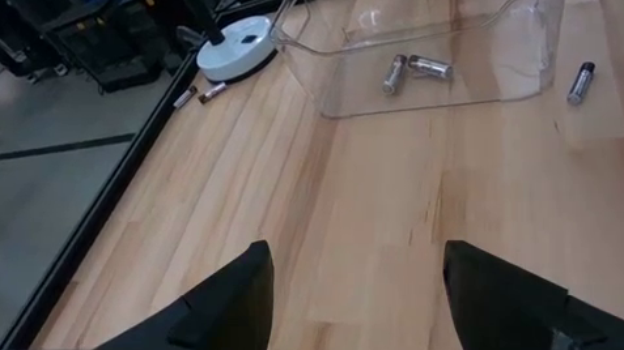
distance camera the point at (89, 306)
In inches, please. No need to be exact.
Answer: 17 inches.
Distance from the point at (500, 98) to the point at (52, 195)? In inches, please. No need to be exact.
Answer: 105 inches.
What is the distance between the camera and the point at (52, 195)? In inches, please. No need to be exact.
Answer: 96 inches.
